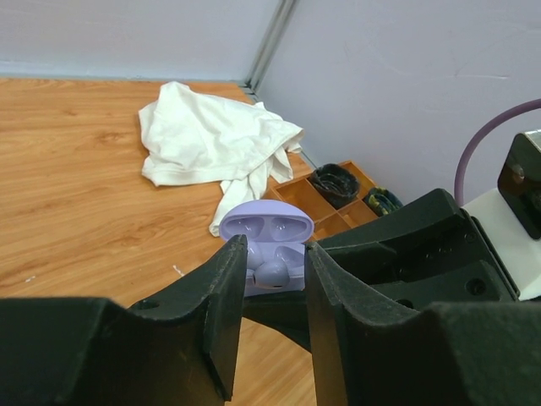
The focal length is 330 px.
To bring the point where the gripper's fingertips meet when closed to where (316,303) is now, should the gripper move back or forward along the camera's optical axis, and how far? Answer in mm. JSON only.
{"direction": "back", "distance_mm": 47}

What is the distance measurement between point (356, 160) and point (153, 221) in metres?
0.467

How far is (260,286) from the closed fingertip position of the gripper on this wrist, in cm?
2.2

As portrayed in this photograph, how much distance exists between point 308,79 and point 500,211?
2.211ft

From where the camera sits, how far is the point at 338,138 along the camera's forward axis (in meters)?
0.756

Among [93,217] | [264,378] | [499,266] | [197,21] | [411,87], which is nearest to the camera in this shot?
[499,266]

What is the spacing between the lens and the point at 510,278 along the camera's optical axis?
0.157m

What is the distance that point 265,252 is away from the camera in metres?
0.158

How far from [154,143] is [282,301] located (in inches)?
16.57

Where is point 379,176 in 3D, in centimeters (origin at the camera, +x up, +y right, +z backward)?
(6.4, 22.2, -70.9)

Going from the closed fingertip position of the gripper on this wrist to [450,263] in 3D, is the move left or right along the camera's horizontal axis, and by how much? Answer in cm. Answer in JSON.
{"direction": "right", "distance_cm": 9.2}

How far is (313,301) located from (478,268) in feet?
0.280

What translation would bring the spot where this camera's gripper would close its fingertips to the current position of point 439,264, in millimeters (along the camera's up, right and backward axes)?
(-13, 88, -26)

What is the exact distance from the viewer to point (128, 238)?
0.418 meters

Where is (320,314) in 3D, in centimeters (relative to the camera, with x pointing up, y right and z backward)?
(-3.1, 1.3, -9.3)

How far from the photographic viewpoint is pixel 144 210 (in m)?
0.457

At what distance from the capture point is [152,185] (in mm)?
492

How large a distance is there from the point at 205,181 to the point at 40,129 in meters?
0.246

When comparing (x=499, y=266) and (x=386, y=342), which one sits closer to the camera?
(x=386, y=342)

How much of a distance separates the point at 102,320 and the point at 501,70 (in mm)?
653

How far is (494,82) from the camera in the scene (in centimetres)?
52.8

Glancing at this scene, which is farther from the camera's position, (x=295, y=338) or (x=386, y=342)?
(x=295, y=338)

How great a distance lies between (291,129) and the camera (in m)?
0.628

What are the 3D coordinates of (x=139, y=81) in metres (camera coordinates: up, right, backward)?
(0.246, -0.269, -0.649)

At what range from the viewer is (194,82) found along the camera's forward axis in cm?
74.3

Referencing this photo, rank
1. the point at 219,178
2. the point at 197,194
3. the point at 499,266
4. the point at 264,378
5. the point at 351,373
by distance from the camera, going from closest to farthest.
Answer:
the point at 351,373 < the point at 499,266 < the point at 264,378 < the point at 197,194 < the point at 219,178

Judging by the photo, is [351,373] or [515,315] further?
[351,373]
